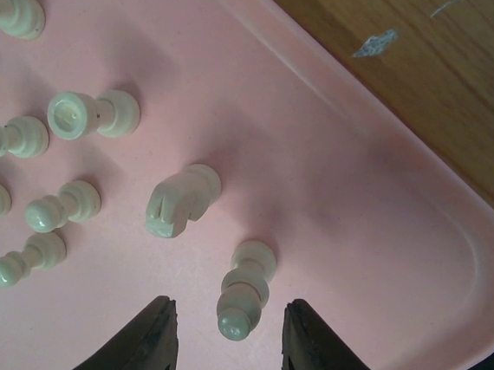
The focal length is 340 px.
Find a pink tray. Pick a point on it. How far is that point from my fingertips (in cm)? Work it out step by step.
Where the fingertips would meet: pixel (232, 316), depth: about 9.5 cm
Pink tray: pixel (391, 248), depth: about 11.6 cm
Forward = object depth - fingertip depth = 11.6 - 9.5 = 2.1 cm
Right of the fingertips: about 5.4 cm
Down from the fingertips: about -1.6 cm
Total distance = sqrt(forward^2 + right^2 + down^2) = sqrt(2.1^2 + 5.4^2 + (-1.6)^2) = 6.0 cm
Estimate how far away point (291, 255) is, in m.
0.124
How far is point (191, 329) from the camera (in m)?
0.142
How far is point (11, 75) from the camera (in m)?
0.132
